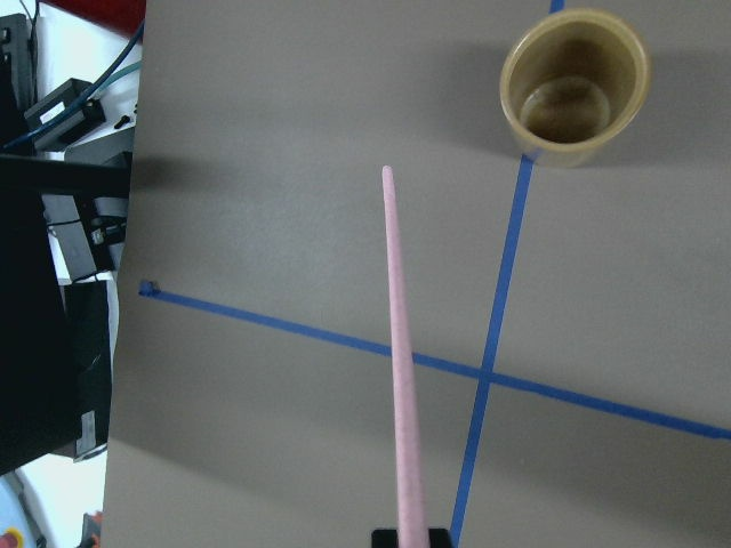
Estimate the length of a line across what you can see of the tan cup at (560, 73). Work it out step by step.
Physical span ≈ 8.7 cm
Opposite edges: (523, 36), (619, 132)
Span in the image = sqrt((619 - 523)^2 + (132 - 36)^2) = 136 px
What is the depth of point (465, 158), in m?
0.452
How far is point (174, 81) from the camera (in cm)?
53.8
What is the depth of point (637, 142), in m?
0.410
